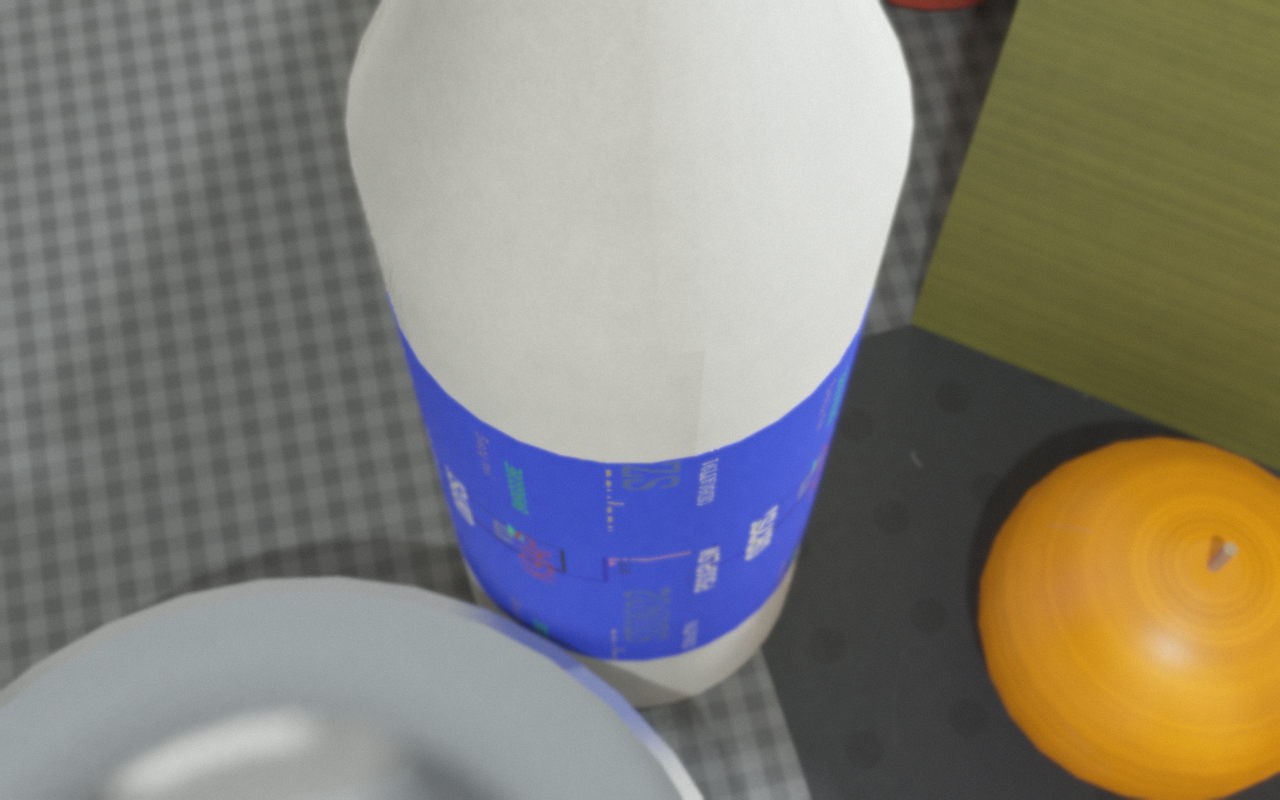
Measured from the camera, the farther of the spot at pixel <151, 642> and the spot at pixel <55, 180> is the spot at pixel <55, 180>.
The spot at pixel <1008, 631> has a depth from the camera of 344 millimeters.
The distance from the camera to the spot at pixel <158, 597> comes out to 394 millimeters.
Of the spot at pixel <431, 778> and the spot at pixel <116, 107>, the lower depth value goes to the spot at pixel <431, 778>.
